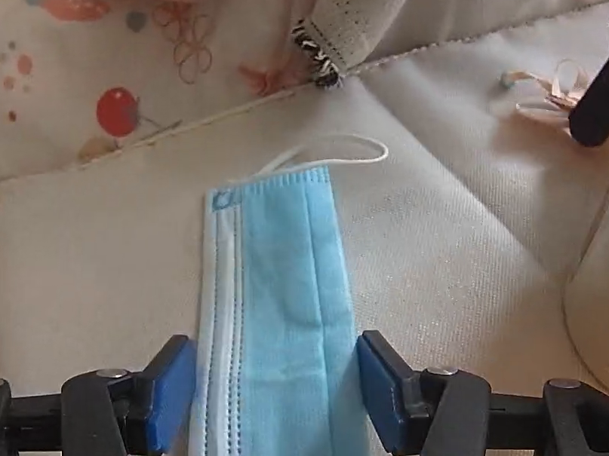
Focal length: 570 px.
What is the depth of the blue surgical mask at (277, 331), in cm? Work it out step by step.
Real size ~ 4.7 cm
Opposite edges: (197, 333), (355, 330)
Size in pixels = sqrt((355 - 197)**2 + (333 - 330)**2) = 158 px
Distance from the camera = focal length * real size / size in pixels = 570 * 4.7 / 158 = 17.0 cm
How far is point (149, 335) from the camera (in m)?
0.18
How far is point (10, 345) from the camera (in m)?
0.18
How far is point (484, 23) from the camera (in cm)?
26.2
